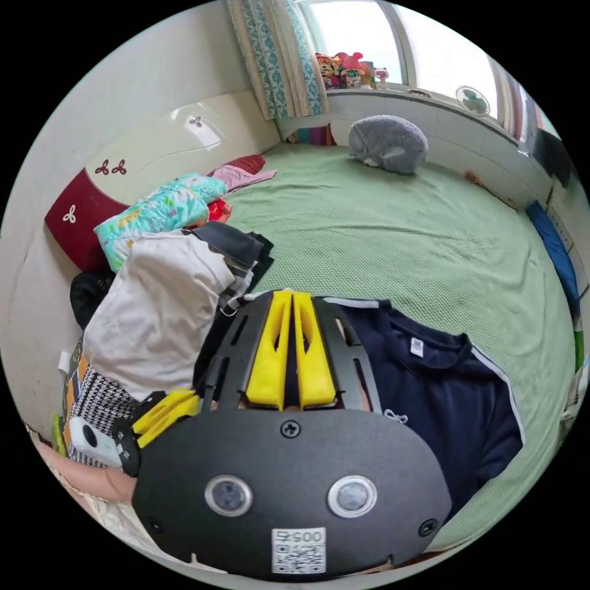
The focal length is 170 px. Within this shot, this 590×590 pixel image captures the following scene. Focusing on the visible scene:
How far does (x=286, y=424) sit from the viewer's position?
4.7 cm

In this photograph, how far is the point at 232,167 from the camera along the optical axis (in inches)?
28.41

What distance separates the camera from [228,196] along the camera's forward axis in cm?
69.4

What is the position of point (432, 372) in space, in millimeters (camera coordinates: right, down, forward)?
(210, 112, 200)

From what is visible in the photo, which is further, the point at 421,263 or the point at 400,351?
the point at 421,263

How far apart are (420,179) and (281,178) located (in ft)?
2.169

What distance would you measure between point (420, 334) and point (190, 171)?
1.126m

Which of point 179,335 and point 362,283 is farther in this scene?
point 362,283

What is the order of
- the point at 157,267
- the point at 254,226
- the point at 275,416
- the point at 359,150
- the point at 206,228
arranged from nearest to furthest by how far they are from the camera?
the point at 275,416 < the point at 157,267 < the point at 206,228 < the point at 254,226 < the point at 359,150

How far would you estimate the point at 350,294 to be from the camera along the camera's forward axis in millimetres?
313

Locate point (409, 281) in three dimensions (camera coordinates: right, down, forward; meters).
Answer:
(0.226, -0.036, 0.299)

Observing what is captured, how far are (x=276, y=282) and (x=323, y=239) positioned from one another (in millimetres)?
160

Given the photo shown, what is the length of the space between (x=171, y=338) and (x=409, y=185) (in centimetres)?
91.2

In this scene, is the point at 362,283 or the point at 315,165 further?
the point at 315,165

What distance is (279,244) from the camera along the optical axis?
1.386 feet

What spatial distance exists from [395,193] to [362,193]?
0.438 ft

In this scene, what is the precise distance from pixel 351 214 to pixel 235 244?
0.362m

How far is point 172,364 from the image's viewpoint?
0.755 feet

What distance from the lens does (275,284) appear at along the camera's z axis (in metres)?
0.359

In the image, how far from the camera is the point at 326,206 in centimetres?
48.6

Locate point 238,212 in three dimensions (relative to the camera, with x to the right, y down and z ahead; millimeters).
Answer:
(-221, -330, 582)

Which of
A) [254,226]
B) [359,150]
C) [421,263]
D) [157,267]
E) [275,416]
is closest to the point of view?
[275,416]

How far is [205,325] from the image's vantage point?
230mm
